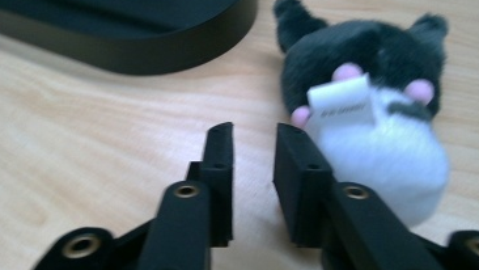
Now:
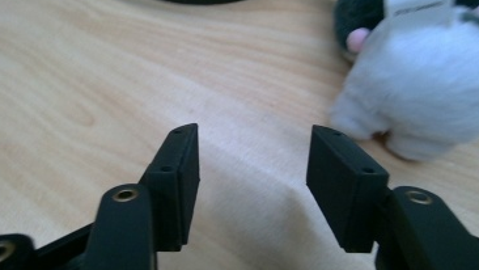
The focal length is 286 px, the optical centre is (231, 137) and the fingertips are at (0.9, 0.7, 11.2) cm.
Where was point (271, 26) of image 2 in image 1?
[225, 93]
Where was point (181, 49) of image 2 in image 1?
[134, 127]
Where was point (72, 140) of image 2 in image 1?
[22, 244]
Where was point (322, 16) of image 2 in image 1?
[274, 77]
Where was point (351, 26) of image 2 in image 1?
[295, 102]
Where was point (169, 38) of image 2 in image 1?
[123, 116]
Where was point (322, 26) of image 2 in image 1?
[275, 89]
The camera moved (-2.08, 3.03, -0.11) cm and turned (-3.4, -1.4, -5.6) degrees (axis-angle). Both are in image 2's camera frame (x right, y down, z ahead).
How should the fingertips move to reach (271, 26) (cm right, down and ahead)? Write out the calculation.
In image 1: (225, 93)
Lens distortion: small
With the camera's turn undone = (225, 93) rotated by (3.4, 1.4, 5.6) degrees = (237, 75)
Parallax in y = 75 - 26 = 49 px
Pixels from centre = 75 - 137 = -62 px
Depth = (focal length · move down - pixels from centre · move ahead) / parallax = (286 · 3.03 - (-62) · (-0.11)) / 49 = (866.58 - 6.82) / 49 = 859.76 / 49 = 17.5 cm
Right of the camera = (x - centre x) · depth / focal length = (271 - 231) · 17.5 / 286 = 2.4 cm
Down from the camera = (y - centre y) · depth / focal length = (26 - 137) · 17.5 / 286 = -6.8 cm
From the fingertips = (right, down, depth) - fingertips = (2.4, -6.8, 17.5) - (0.9, 0.7, 11.2) = (1.5, -7.5, 6.3) cm
Between the fingers? no
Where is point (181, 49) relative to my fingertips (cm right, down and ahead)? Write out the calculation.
In image 1: (134, 127)
Lens distortion: small
With the camera's turn undone = (134, 127) rotated by (3.4, 1.4, 5.6) degrees = (144, 101)
Parallax in y = 101 - 49 = 52 px
Pixels from centre = 101 - 137 = -36 px
Depth = (focal length · move down - pixels from centre · move ahead) / parallax = (286 · 3.03 - (-36) · (-0.11)) / 52 = (866.58 - 3.96) / 52 = 862.62 / 52 = 16.6 cm
Right of the camera = (x - centre x) · depth / focal length = (181 - 231) · 16.6 / 286 = -2.9 cm
Down from the camera = (y - centre y) · depth / focal length = (49 - 137) · 16.6 / 286 = -5.1 cm
From the fingertips = (right, down, depth) - fingertips = (-2.9, -5.1, 16.6) - (0.9, 0.7, 11.2) = (-3.8, -5.8, 5.4) cm
Between the fingers? no
